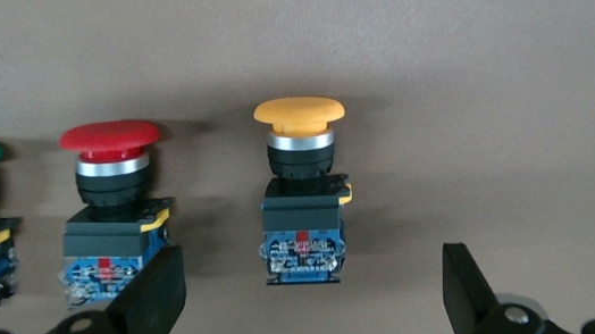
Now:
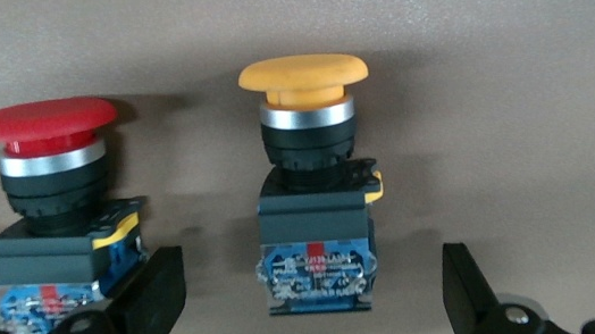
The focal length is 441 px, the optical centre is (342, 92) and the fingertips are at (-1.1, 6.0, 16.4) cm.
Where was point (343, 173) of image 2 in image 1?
[324, 183]
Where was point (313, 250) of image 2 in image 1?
[300, 236]
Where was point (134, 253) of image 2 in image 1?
[162, 241]
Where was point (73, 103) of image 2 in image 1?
[128, 126]
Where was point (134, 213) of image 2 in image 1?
[167, 208]
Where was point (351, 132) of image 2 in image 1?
[331, 154]
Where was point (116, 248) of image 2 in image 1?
[153, 233]
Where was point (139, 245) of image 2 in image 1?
[165, 235]
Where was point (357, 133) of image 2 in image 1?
[335, 153]
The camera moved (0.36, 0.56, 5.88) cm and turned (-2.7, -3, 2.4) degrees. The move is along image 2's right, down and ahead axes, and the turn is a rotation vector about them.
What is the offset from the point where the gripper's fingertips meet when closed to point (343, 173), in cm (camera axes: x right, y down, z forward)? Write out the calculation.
Same point in image 1: (324, 183)
Lens distortion: small
With the camera's turn undone = (324, 183) rotated by (2.7, 3, -2.4) degrees = (351, 162)
Shift in y = 162 − 173 = -11 px
Pixels from centre = 162 − 92 = 70 px
Depth = (focal length × move down − pixels from centre × move ahead) / shift = (441 × 0.56 − 70 × 5.88) / (-11) = (246.96 − 411.6) / (-11) = -164.64 / (-11) = 15.0 cm
Right of the camera = (x − centre x) × depth / focal length = (343 − 342) × 15.0 / 441 = 0.0 cm
Down from the camera = (y − centre y) × depth / focal length = (173 − 92) × 15.0 / 441 = 2.8 cm
From the fingertips = (right, down, depth) − fingertips = (0.0, 2.8, 15.0) − (-1.1, 6.0, 16.4) = (1.1, -3.2, -1.4) cm
Between the fingers? no
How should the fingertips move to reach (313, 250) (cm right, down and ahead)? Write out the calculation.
Same point in image 1: (300, 236)
Lens distortion: small
With the camera's turn undone = (300, 236) rotated by (2.7, 3, -2.4) degrees = (329, 214)
Shift in y = 214 − 250 = -36 px
Pixels from centre = 214 − 92 = 122 px
Depth = (focal length × move down − pixels from centre × move ahead) / shift = (441 × 0.56 − 122 × 5.88) / (-36) = (246.96 − 717.36) / (-36) = -470.4 / (-36) = 13.1 cm
Right of the camera = (x − centre x) × depth / focal length = (313 − 342) × 13.1 / 441 = -0.9 cm
Down from the camera = (y − centre y) × depth / focal length = (250 − 92) × 13.1 / 441 = 4.7 cm
From the fingertips = (right, down, depth) − fingertips = (-0.9, 4.7, 13.1) − (-1.1, 6.0, 16.4) = (0.2, -1.3, -3.3) cm
Between the fingers? maybe
